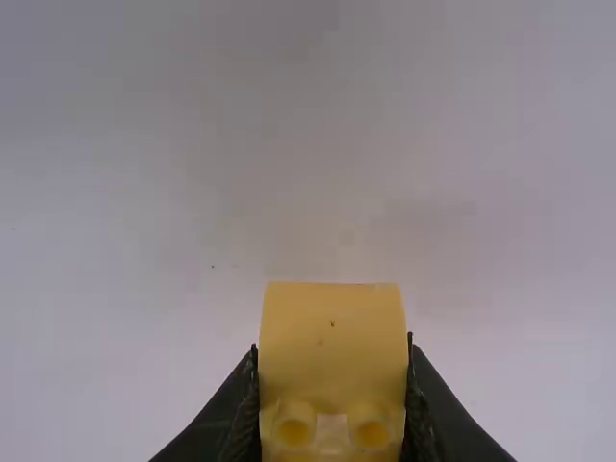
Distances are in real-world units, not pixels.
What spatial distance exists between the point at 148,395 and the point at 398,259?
0.387 feet

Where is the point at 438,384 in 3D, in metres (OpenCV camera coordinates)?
(0.023, 0.028, 0.070)

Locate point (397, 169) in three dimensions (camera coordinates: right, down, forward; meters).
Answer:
(0.027, -0.021, 0.123)

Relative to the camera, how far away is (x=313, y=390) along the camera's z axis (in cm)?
7.3

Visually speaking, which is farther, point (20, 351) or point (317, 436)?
point (20, 351)

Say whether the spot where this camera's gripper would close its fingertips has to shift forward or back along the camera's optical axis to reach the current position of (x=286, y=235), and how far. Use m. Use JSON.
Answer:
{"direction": "forward", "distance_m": 0.035}

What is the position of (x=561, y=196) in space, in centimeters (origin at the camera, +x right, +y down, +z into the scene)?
(8.8, -1.4, 13.3)

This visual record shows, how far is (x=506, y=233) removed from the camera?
0.138m

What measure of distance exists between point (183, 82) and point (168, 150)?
0.020 metres

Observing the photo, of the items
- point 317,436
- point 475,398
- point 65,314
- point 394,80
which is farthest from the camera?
point 475,398

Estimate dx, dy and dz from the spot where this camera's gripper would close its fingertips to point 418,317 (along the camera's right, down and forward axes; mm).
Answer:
(41, -1, 57)

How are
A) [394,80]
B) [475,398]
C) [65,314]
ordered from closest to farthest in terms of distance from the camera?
[394,80]
[65,314]
[475,398]

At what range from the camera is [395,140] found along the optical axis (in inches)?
4.66

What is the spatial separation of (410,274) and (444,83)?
68 mm

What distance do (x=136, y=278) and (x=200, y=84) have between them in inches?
2.77

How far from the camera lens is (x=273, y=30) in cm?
10.2

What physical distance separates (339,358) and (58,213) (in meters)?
0.102

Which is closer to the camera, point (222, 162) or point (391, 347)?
point (391, 347)

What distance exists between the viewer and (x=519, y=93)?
116mm

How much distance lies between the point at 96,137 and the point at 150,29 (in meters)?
0.035

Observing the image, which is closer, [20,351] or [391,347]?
[391,347]

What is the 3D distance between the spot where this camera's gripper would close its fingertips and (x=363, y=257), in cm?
5.2

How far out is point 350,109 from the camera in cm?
11.3

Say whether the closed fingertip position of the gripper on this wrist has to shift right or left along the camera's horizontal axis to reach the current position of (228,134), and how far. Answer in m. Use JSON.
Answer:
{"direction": "left", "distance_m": 0.027}

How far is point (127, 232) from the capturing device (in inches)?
4.87

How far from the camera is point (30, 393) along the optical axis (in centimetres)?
15.0

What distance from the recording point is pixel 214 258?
0.131m
